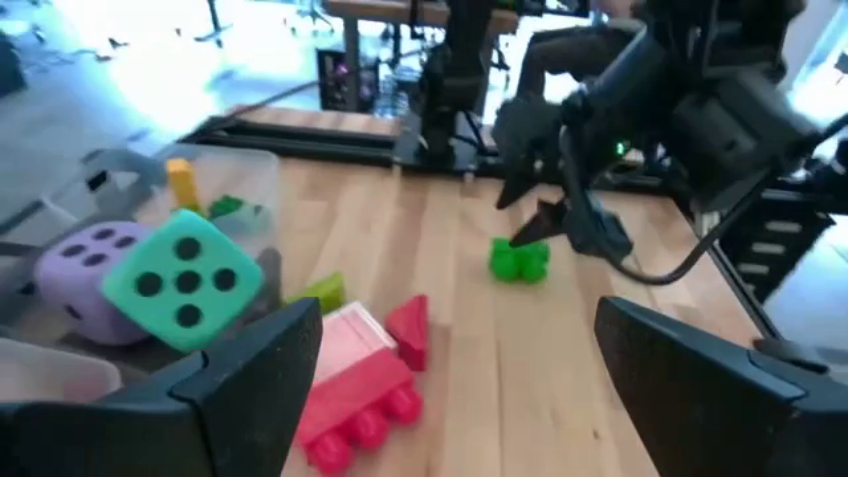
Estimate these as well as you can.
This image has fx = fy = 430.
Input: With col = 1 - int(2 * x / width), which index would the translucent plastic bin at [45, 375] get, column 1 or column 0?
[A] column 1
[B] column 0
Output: [A] column 1
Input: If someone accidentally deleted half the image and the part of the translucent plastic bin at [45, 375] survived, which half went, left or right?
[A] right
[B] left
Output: [A] right
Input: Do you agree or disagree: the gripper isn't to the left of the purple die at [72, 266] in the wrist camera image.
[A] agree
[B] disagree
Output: [A] agree
